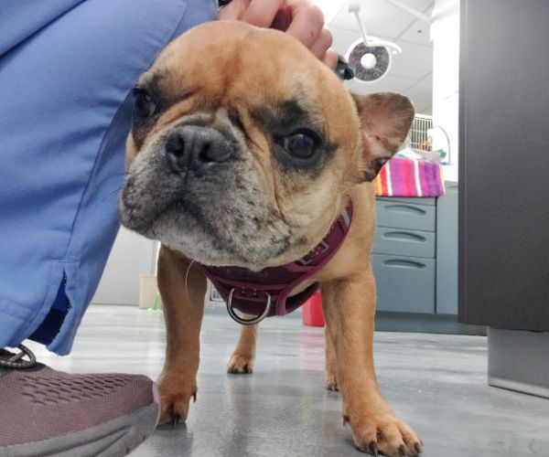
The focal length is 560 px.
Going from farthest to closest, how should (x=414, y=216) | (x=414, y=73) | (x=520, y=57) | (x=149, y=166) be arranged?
(x=414, y=73)
(x=414, y=216)
(x=520, y=57)
(x=149, y=166)

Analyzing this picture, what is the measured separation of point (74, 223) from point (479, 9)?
1.07m

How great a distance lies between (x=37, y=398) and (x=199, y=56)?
46 centimetres

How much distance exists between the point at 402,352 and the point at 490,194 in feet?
3.09

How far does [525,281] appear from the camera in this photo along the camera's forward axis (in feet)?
3.70

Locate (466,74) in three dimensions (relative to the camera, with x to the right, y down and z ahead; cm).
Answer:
(45, -36, 130)

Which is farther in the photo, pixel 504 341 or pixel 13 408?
pixel 504 341

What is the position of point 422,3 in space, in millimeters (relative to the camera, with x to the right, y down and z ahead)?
(1136, -1734, 4297)

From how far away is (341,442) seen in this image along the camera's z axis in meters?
0.72

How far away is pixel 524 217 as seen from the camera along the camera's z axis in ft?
3.73

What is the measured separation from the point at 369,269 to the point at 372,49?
327 cm

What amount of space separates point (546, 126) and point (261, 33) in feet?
2.11

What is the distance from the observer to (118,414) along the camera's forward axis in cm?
53

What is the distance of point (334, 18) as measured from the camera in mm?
4605

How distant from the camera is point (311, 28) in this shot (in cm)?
91

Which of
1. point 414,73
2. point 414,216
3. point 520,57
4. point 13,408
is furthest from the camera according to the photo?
point 414,73

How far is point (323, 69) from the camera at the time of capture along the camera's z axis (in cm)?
81

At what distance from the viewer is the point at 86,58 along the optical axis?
62 cm

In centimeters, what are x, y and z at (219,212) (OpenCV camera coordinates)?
(-6, -2, 63)

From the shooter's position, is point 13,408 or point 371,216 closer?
point 13,408

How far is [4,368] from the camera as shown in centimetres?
54

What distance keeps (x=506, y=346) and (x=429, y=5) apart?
12.2 ft

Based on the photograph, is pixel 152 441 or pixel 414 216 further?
pixel 414 216
